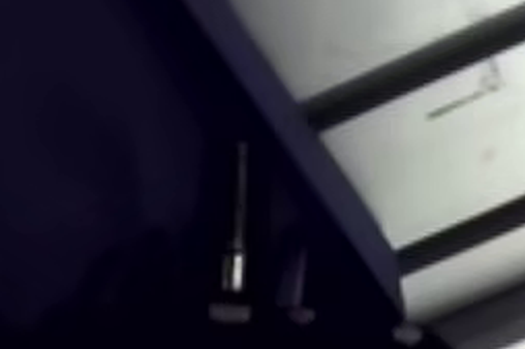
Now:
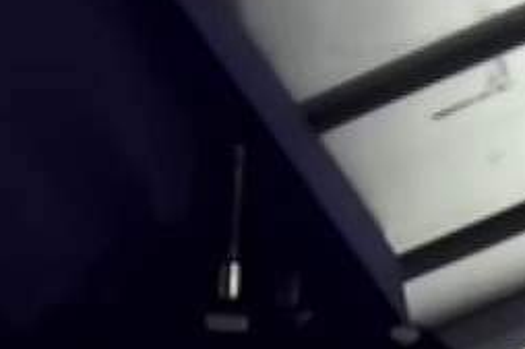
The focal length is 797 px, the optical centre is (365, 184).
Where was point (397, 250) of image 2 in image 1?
[395, 247]
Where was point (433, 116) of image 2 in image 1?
[427, 116]
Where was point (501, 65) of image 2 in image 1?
[493, 65]
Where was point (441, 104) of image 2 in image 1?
[435, 104]
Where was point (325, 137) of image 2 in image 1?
[324, 136]
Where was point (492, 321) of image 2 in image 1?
[484, 316]
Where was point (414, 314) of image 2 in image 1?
[410, 310]
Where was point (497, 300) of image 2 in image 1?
[491, 295]
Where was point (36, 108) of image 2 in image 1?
[48, 107]
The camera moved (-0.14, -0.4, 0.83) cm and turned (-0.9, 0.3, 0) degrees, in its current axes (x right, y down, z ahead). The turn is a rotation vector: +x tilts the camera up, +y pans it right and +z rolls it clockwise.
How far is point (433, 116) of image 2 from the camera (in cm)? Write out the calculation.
Same point in image 1: (427, 116)
Lens distortion: small
Corrected for the turn = (427, 116) rotated by (0.9, -0.3, 0) degrees = (423, 103)
Parallax in y = 103 - 116 = -13 px
Pixels from centre = 103 - 184 = -81 px
Depth = (focal length * move down - pixels from centre * move ahead) / parallax = (797 * (-0.4) - (-81) * 0.83) / (-13) = (-318.8 - (-67.23)) / (-13) = -251.57 / (-13) = 19.4 cm
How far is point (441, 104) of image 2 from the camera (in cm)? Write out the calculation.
Same point in image 1: (435, 104)
Lens distortion: small
Corrected for the turn = (435, 104) rotated by (0.9, -0.3, 0) degrees = (431, 91)
Parallax in y = 91 - 104 = -13 px
Pixels from centre = 91 - 184 = -93 px
Depth = (focal length * move down - pixels from centre * move ahead) / parallax = (797 * (-0.4) - (-93) * 0.83) / (-13) = (-318.8 - (-77.19)) / (-13) = -241.61 / (-13) = 18.6 cm
